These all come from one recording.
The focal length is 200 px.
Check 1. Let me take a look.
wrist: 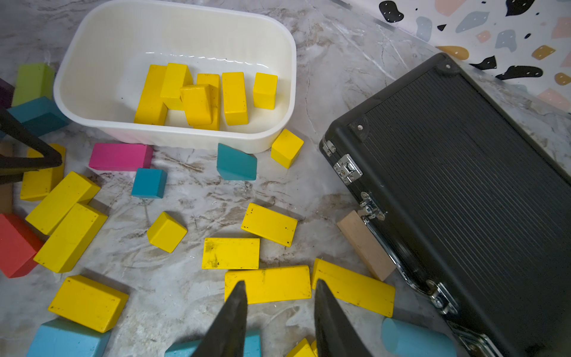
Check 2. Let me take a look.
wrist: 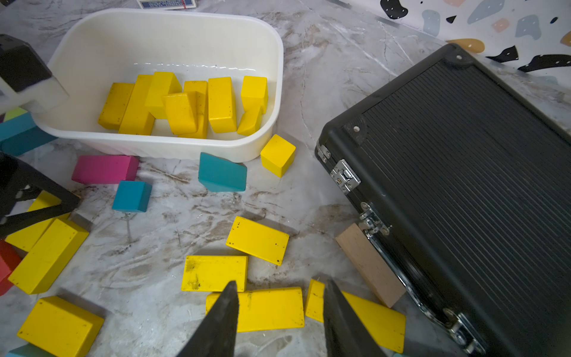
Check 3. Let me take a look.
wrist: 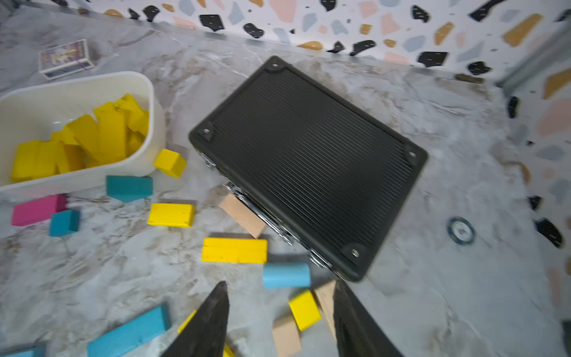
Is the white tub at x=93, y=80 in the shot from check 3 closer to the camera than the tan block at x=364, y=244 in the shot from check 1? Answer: no
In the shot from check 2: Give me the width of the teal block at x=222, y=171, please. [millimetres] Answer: 34
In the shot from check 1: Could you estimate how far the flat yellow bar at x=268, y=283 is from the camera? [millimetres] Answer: 212
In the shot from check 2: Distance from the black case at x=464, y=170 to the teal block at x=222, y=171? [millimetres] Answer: 235
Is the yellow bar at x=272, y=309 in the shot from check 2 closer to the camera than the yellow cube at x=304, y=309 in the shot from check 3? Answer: yes
